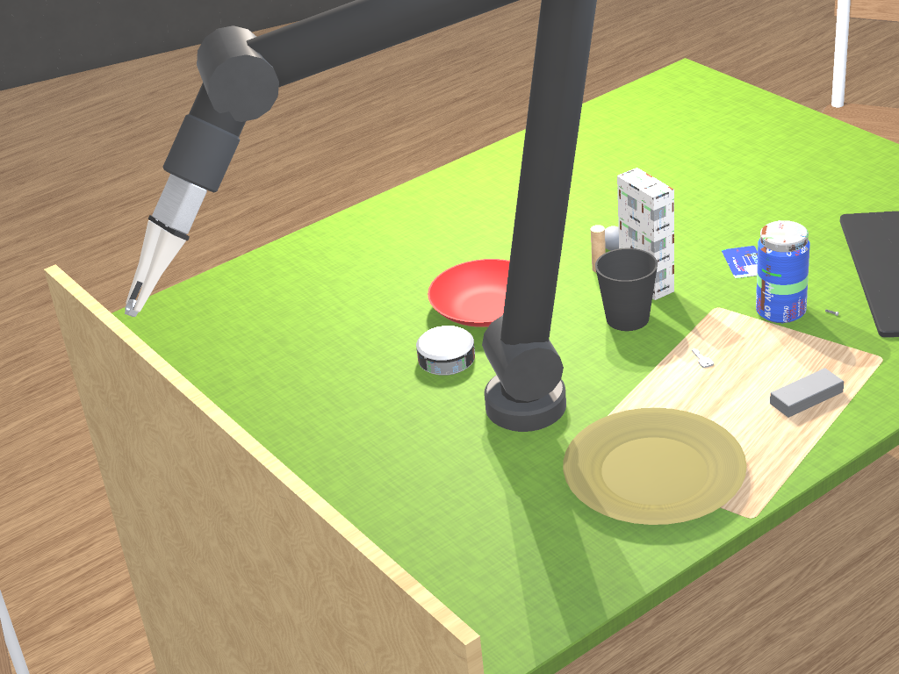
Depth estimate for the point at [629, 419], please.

2.11 m

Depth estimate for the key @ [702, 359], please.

2.22 m

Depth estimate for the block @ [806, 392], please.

2.11 m

